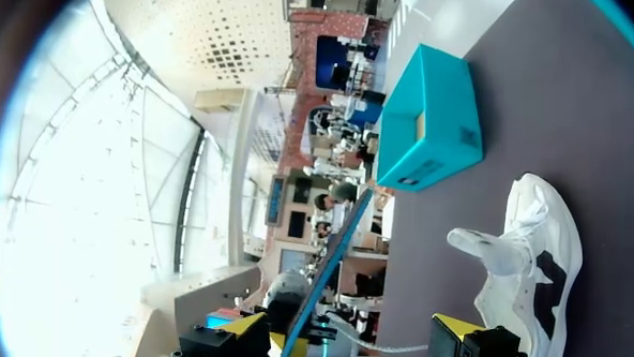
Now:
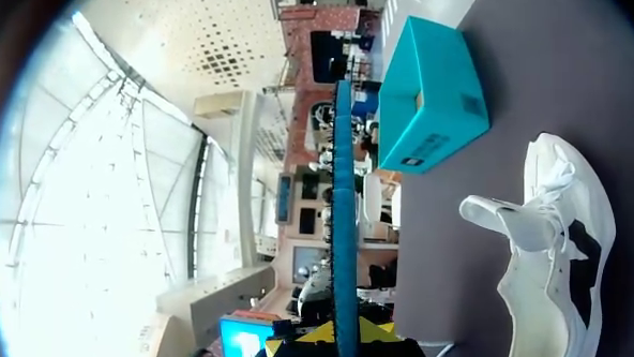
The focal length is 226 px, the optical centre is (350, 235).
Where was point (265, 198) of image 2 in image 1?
[256, 198]
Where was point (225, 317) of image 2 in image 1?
[211, 314]
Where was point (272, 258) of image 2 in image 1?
[259, 259]
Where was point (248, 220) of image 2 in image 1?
[238, 218]
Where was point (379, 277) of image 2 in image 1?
[365, 285]
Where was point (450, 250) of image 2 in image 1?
[436, 266]
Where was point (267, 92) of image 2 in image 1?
[268, 92]
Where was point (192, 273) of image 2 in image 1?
[177, 267]
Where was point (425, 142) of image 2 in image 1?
[422, 166]
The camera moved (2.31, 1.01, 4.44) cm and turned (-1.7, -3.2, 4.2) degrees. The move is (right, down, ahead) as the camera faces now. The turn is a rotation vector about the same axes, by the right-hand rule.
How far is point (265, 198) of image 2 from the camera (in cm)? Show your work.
Same point in image 1: (256, 198)
Lens distortion: too large to triangulate
Depth ≈ 740.6 cm
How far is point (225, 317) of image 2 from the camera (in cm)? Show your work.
Same point in image 1: (211, 314)
Lens distortion: too large to triangulate
Depth ≈ 137.8 cm
